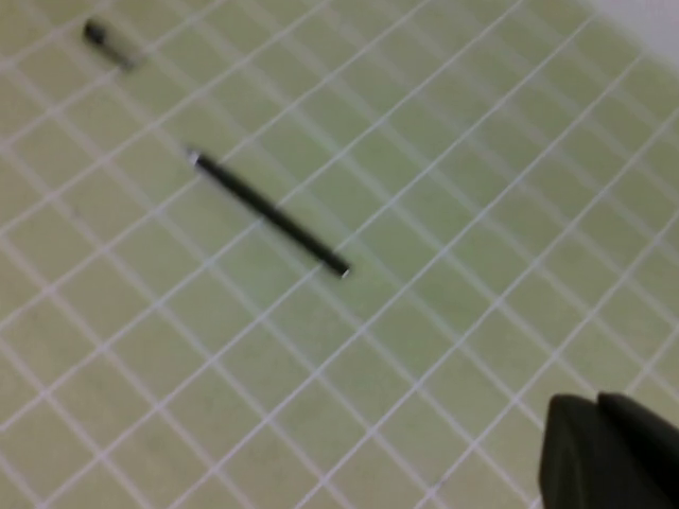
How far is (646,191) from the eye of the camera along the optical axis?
18.63 inches

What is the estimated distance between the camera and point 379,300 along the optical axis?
405 mm

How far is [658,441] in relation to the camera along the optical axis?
0.096 metres

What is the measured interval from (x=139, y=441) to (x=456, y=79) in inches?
12.99

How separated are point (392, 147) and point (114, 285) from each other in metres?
0.206

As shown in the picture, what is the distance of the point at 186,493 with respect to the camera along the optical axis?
0.357 m

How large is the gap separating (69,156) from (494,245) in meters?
0.279

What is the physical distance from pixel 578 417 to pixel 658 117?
46.4 cm

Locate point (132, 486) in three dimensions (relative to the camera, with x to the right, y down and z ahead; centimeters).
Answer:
(-11.2, 11.9, 35.4)

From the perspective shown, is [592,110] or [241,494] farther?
[592,110]

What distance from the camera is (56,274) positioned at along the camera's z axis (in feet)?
1.241

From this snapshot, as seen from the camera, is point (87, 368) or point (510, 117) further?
point (510, 117)

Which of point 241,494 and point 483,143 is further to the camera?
point 483,143

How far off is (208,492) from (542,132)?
0.337m

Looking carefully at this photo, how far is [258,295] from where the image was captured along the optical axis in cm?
39.3

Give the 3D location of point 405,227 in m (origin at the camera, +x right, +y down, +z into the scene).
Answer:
(0.045, -0.027, 0.429)

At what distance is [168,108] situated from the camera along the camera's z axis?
16.41 inches

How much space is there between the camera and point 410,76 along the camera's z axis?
18.53 inches

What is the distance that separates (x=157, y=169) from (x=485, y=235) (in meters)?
0.220

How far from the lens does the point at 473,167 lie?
17.96 inches

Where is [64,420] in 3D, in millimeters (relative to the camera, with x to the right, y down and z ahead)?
(-150, 84, 357)
